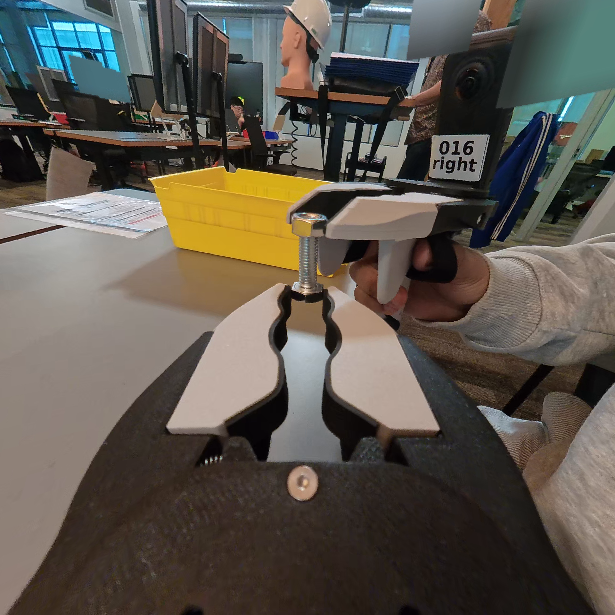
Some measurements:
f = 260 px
Work out how far the paper sheet seen at (93, 211) is from the camera's viewpoint. I need it in inches. Just the number.
21.3

I'd like the distance from the camera to the yellow bin seen at (233, 219). I need it in inches. Just the number.
14.4

Does the silver bolt seen at (308, 256) or the grey table seen at (83, 316) sit farther from the camera?
grey table

How far is the paper sheet seen at (93, 211) from the silver bolt seen at (308, 256)? I need it in inches. Just the number.
25.1

For this image, is the camera closer to the spot at pixel (7, 25) or not, when compared with the spot at pixel (301, 51)? Yes or no?
No

Which is nearer in depth, the spot at pixel (223, 446) or the spot at pixel (41, 369)?
spot at pixel (223, 446)

Distance of the spot at pixel (33, 539) from camera < 2 in? Yes or no?
No

Give the range difference of the spot at pixel (40, 430) relative to the spot at pixel (110, 570). I need it in inches. Just the number.
5.2

